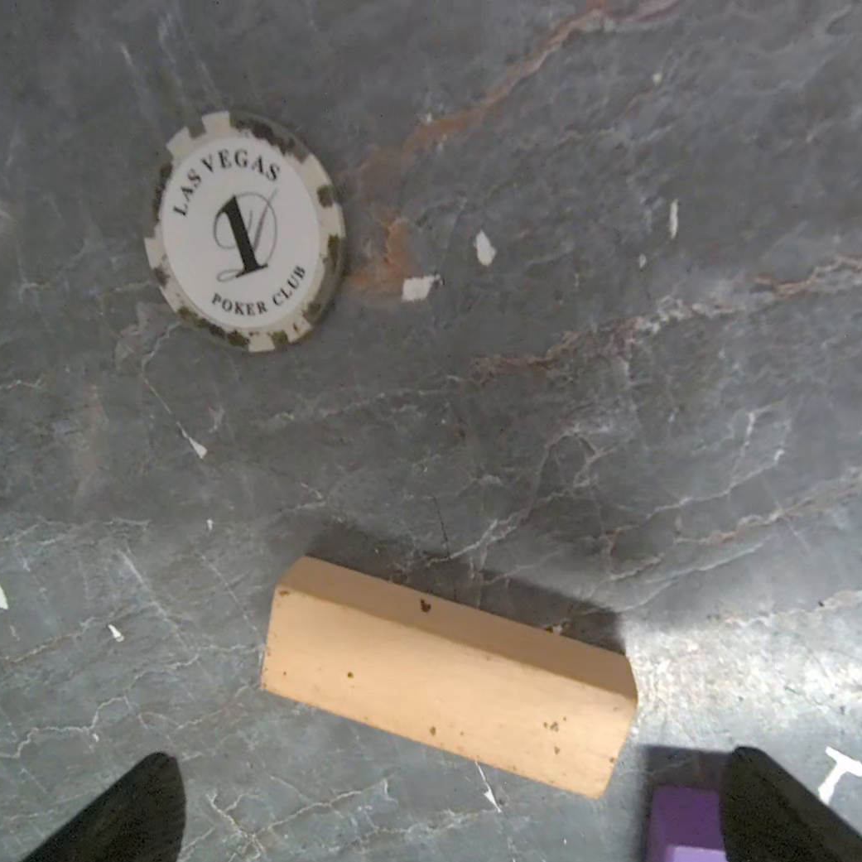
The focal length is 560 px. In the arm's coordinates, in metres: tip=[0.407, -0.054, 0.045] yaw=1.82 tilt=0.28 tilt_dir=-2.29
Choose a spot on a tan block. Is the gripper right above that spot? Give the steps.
Tan block: at (447, 676)
Where the gripper would land: (463, 711)
Offset right in the picture ≈ -0.003 m
Offset up in the picture ≈ 0.007 m
Picture right, in the arm's axes = (cos(yaw), sin(yaw)) = (cos(1.82), sin(1.82)) = (-0.247, 0.969)
Picture up, in the arm's axes = (-sin(yaw), cos(yaw)) = (-0.969, -0.247)
Move = offset right × picture right + offset up × picture up = -0.003 × (-0.247, 0.969) + 0.007 × (-0.969, -0.247) = (-0.006, -0.005) m
Target = tip + move = (0.407, -0.054) + (-0.006, -0.005) = (0.401, -0.059) m
Distance to move = √((-0.006)² + (-0.005)²) = 0.008 m
Lined up (within 0.02 m)? 0.008 < 0.02, so yes
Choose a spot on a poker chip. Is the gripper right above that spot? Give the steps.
Poker chip: at (248, 233)
Where the gripper would land: (463, 711)
Offset right in the picture ≈ -0.043 m
Offset up in the picture ≈ 0.087 m
Picture right, in the arm's axes = (cos(yaw), sin(yaw)) = (cos(1.82), sin(1.82)) = (-0.247, 0.969)
Picture up, in the arm's axes = (-sin(yaw), cos(yaw)) = (-0.969, -0.247)
Move = offset right × picture right + offset up × picture up = -0.043 × (-0.247, 0.969) + 0.087 × (-0.969, -0.247) = (-0.074, -0.063) m
Target = tip + move = (0.407, -0.054) + (-0.074, -0.063) = (0.333, -0.117) m
Distance to move = √((-0.074)² + (-0.063)²) = 0.097 m
Lined up (within 0.02 m)? 0.097 ≥ 0.02, so no
